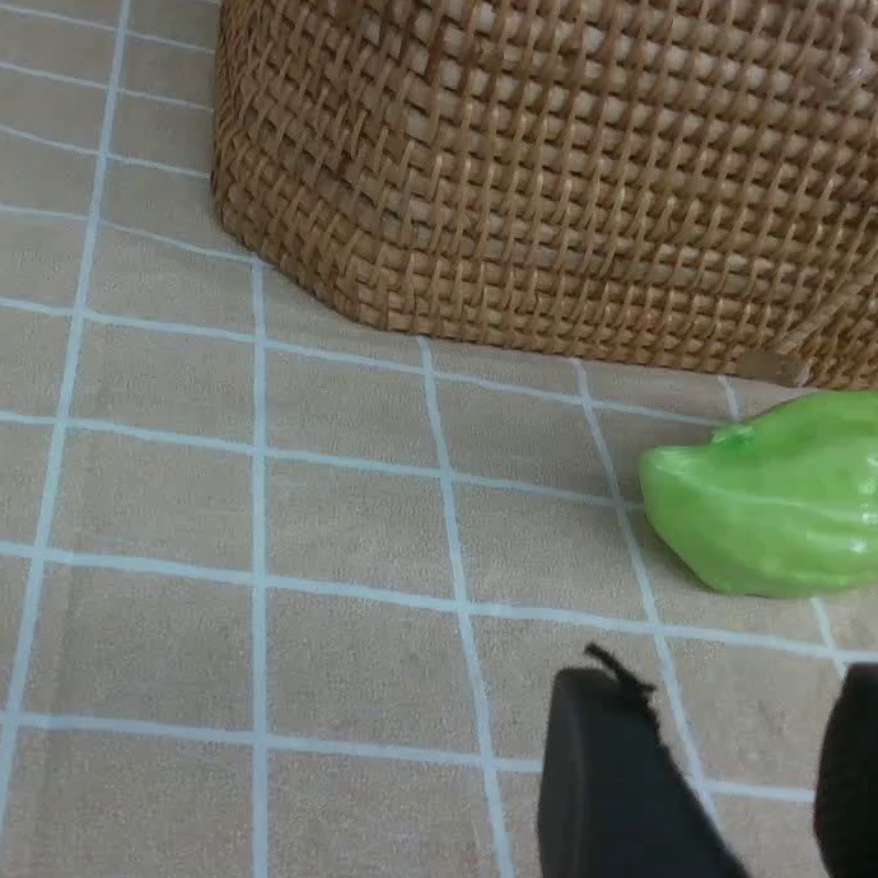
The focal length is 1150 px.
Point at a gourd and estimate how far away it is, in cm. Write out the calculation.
Location: (863, 487)
Edge pixels: (826, 393), (868, 583)
Size in pixels = sqrt((868 - 826)^2 + (583 - 393)^2) = 195 px
Actual size ≈ 4.9 cm
Depth = focal length * actual size / size in pixels = 1150 * 4.9 / 195 = 28.9 cm
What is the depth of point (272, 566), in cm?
25.5
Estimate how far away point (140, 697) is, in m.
0.223
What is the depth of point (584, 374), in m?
0.339
